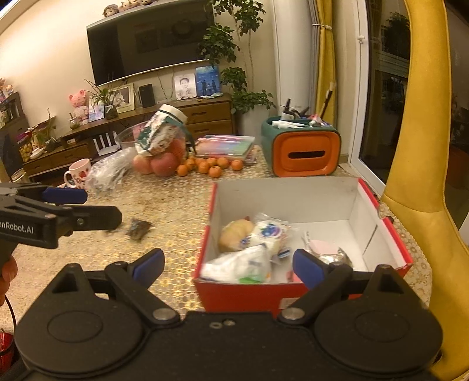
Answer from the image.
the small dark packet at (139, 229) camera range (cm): 43.2
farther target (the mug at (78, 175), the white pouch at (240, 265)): mug
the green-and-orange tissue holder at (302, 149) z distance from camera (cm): 49.1
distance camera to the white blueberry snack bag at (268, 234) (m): 0.330
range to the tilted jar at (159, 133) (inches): 23.0
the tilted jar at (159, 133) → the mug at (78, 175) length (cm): 31.9
